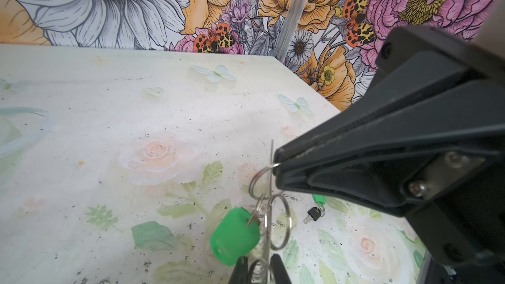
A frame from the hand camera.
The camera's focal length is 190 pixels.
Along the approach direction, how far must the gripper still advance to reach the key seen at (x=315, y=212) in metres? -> 0.182 m
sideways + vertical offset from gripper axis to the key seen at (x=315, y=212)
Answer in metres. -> Right by 0.092 m; down by 0.126 m
